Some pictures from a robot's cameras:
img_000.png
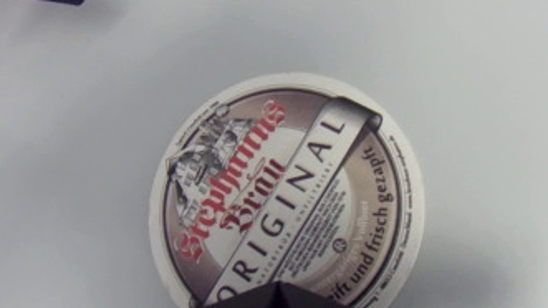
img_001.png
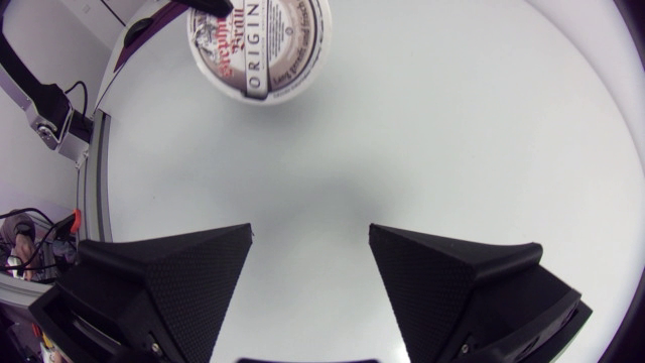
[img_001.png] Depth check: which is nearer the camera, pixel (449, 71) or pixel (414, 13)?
Pixel (449, 71).
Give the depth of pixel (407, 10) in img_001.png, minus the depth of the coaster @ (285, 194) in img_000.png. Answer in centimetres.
10.6 cm.
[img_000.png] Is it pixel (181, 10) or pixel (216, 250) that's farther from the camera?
Pixel (181, 10).
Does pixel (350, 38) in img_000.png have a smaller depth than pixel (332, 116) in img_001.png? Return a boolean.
True
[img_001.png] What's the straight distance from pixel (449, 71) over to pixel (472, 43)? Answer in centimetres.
7.2 cm.
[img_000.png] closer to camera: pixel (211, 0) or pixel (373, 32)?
Pixel (373, 32).
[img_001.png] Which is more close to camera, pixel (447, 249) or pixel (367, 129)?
Pixel (447, 249).
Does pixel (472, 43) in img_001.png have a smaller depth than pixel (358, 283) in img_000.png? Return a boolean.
False
